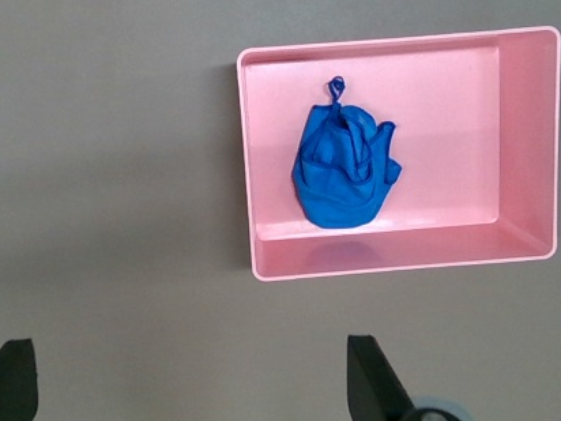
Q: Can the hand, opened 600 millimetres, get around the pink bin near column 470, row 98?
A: Yes
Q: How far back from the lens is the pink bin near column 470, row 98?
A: It's roughly 61.7 centimetres from the lens.
